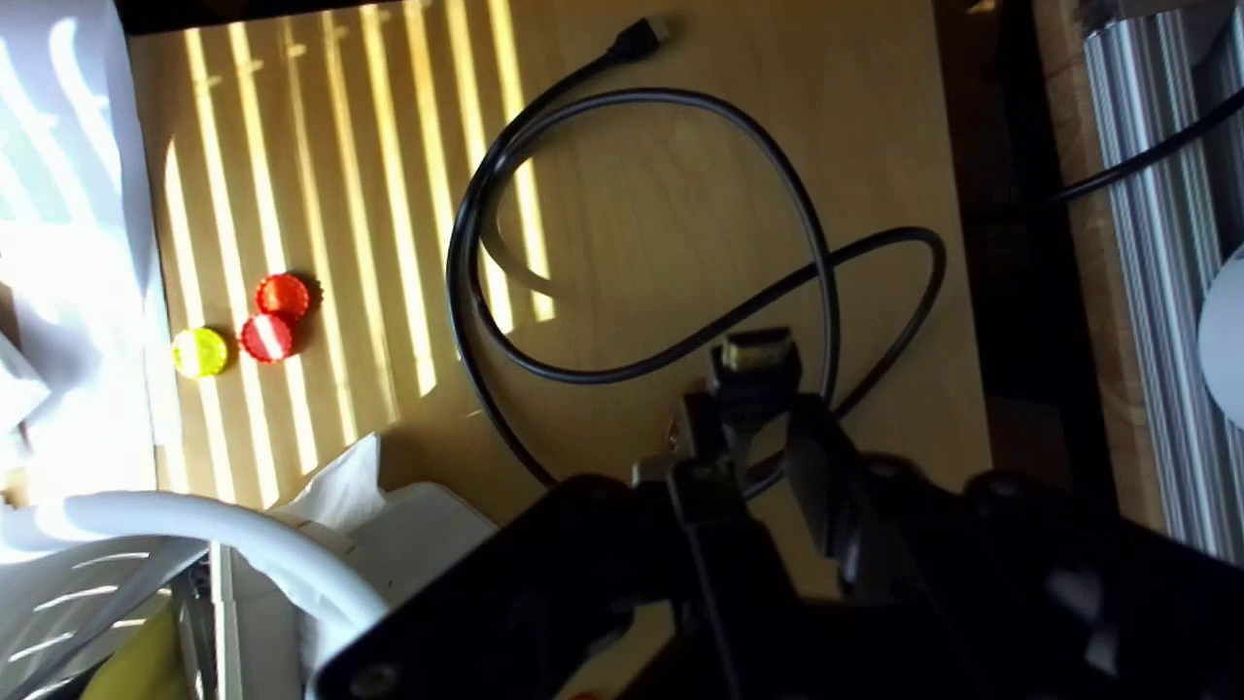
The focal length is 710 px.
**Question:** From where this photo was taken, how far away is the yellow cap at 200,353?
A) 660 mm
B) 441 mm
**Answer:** B

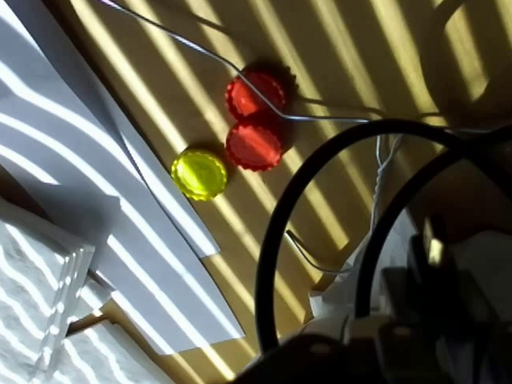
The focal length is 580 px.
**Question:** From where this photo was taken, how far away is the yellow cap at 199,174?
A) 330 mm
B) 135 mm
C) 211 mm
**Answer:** A

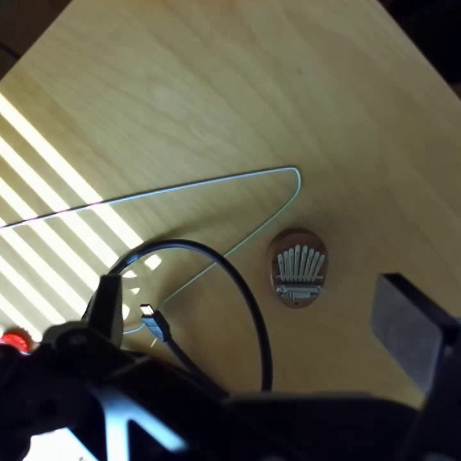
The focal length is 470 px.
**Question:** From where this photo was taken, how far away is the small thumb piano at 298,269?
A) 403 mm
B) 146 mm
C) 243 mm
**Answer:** A

